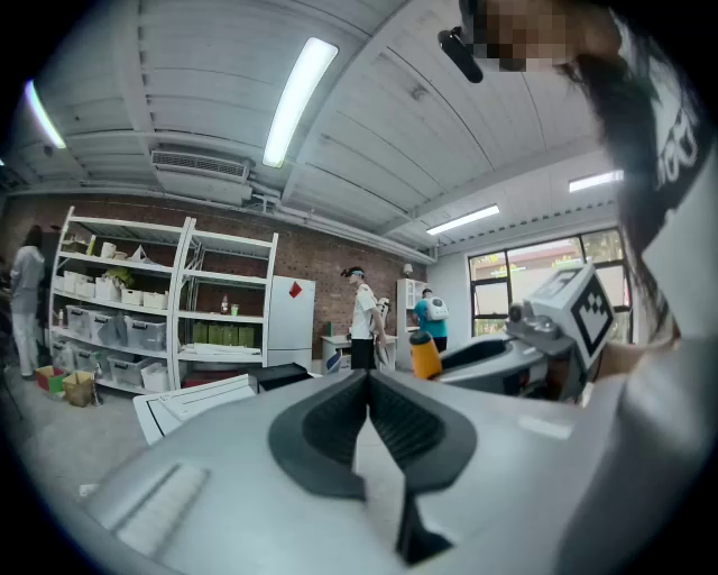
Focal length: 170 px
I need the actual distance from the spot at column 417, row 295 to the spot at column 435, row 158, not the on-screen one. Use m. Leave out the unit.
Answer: 2.76
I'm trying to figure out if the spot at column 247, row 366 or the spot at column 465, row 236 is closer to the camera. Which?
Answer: spot at column 247, row 366
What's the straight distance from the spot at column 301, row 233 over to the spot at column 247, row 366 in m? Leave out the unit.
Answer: 2.18
